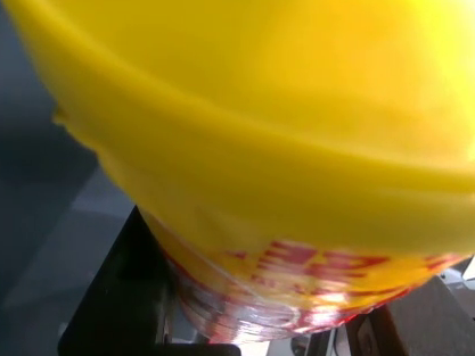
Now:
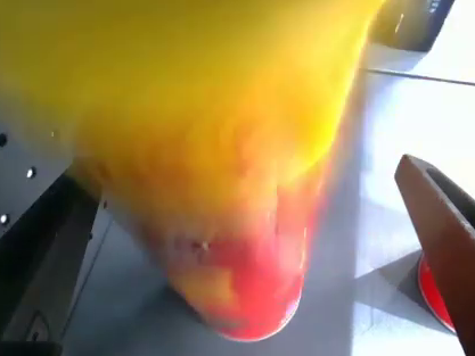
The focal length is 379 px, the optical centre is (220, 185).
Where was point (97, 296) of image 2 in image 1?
out of view
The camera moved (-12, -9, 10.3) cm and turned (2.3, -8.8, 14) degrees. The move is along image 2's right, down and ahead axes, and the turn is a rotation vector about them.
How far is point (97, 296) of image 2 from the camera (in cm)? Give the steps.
In image 1: out of view, so can't triangulate
Estimated depth ≈ 23.5 cm
